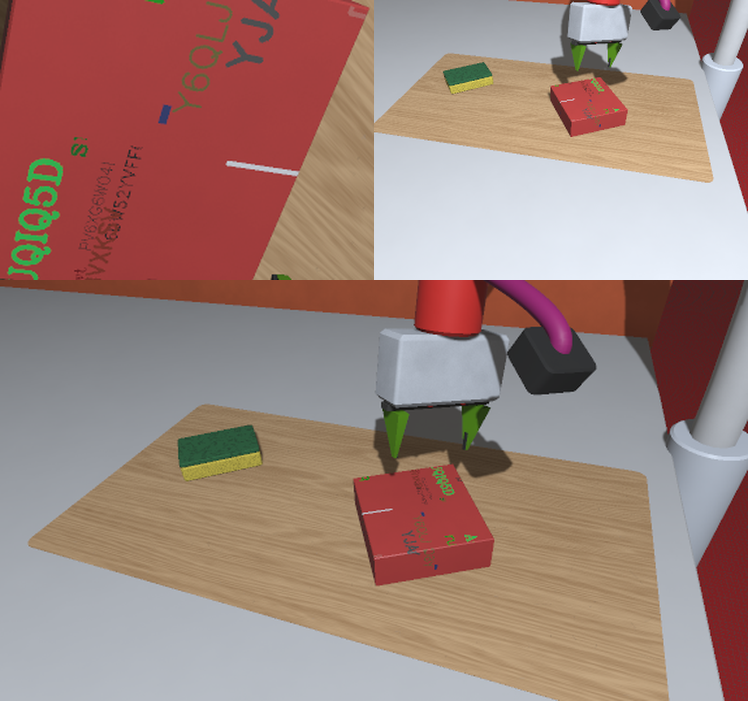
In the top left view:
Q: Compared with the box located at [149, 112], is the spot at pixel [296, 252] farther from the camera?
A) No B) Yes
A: B
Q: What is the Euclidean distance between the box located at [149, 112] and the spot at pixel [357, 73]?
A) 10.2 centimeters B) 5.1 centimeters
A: A
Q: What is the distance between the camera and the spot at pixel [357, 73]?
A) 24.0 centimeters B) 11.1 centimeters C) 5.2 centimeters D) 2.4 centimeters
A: A
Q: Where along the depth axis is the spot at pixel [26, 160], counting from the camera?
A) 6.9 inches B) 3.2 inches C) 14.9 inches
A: A
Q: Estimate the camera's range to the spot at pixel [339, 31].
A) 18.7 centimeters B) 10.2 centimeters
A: A
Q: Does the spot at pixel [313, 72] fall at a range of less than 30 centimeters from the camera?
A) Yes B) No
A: A
